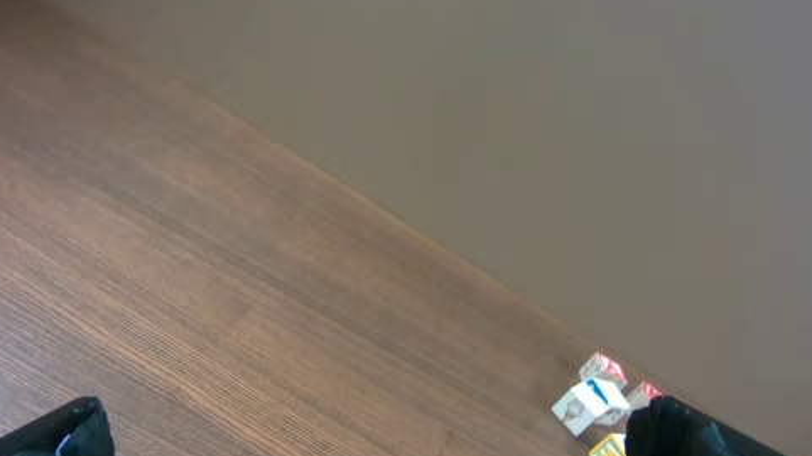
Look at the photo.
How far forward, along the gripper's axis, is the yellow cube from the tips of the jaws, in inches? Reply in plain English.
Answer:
9.8 inches from the fingertips.
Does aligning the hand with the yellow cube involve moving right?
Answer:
yes
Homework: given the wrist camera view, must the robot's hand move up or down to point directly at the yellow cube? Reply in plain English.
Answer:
Nudge it down.
